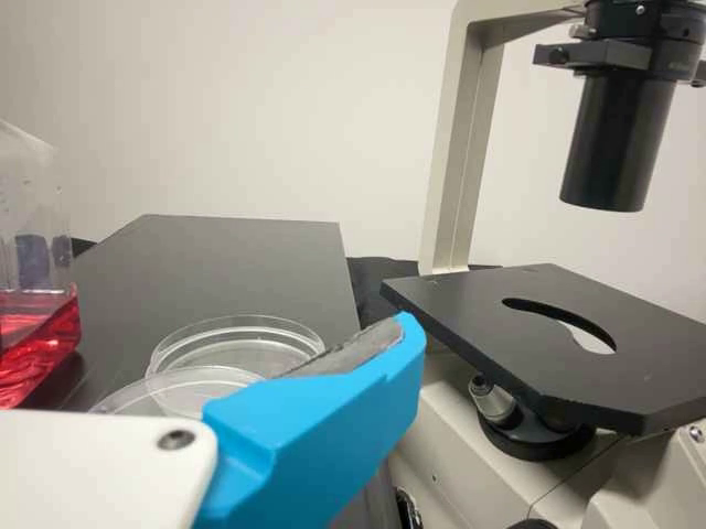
How far apart, point to point, are the black stage @ (539, 331) and the spot at pixel (648, 354)? [mm]
=> roughly 58mm
How far apart, point to point, are the spot at pixel (431, 137) and the spot at pixel (49, 39)? [mm]
=> roughly 769mm
How far apart, point to point, are the spot at pixel (402, 100) and the spot at pixel (687, 181)? [mm]
=> roughly 618mm
How far apart, point to point, are the spot at pixel (474, 138) and the spot at pixel (447, 246)? [mm]
=> roughly 94mm
camera to the black stage @ (539, 331) distance pls
[mm]
=> Depth: 298mm.
Which object has the greater depth, the spot at pixel (431, 137) or the spot at pixel (474, 138)?
=> The spot at pixel (431, 137).
Which one is less deep in the scene, the spot at pixel (648, 354) or the spot at pixel (687, 181)?
=> Going with the spot at pixel (648, 354).
